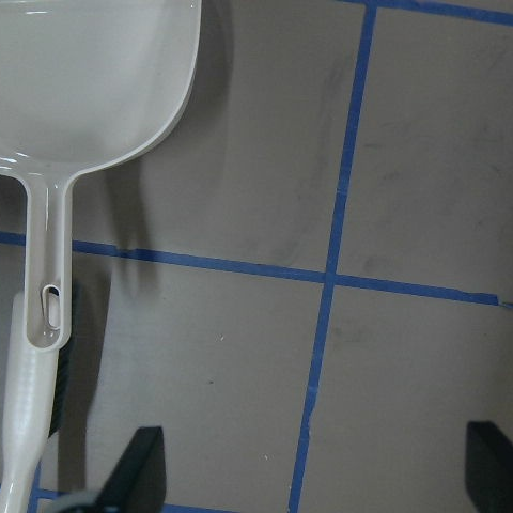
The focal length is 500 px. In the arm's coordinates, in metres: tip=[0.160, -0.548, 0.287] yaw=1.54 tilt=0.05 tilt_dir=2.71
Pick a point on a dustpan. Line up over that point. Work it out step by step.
Dustpan: pixel (60, 74)
Spot straight below the gripper: (287, 304)
Gap right in the picture ~ -0.187 m
Gap up in the picture ~ 0.201 m
Picture right, in the arm's axes = (cos(yaw), sin(yaw)) = (cos(1.54), sin(1.54)) = (0.031, 1.000)
Picture up, in the arm's axes = (-sin(yaw), cos(yaw)) = (-1.000, 0.031)
Move = gap right * picture right + gap up * picture up = -0.187 * (0.031, 1.000) + 0.201 * (-1.000, 0.031) = (-0.207, -0.181) m
New position = tip + move = (0.160, -0.548) + (-0.207, -0.181) = (-0.047, -0.729) m
Distance to move = sqrt((-0.207)**2 + (-0.181)**2) = 0.275 m
Lined up already (within 0.02 m)? 0.275 >= 0.02, so no
